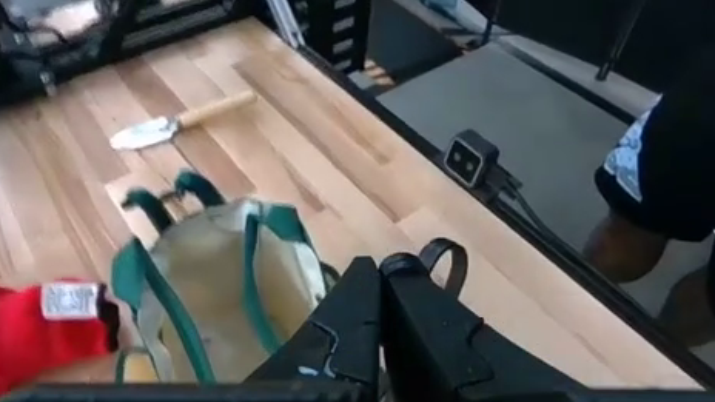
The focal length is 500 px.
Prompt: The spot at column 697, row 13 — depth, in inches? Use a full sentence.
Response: Seen from the camera, the spot at column 697, row 13 lies at a depth of 76.6 in.

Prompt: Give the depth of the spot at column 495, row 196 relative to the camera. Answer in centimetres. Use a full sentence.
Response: Relative to the camera, the spot at column 495, row 196 sits at a depth of 54.7 cm.

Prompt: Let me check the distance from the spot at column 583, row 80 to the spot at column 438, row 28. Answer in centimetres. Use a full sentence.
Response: Between the spot at column 583, row 80 and the spot at column 438, row 28, the distance is 72.9 cm.

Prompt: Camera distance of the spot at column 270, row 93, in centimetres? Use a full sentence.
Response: The z-distance from the camera to the spot at column 270, row 93 is 65.2 cm.

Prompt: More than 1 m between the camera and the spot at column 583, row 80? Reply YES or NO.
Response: YES

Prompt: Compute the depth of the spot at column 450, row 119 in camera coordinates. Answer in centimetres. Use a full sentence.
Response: From where the picture was taken, the spot at column 450, row 119 is about 203.7 cm away.

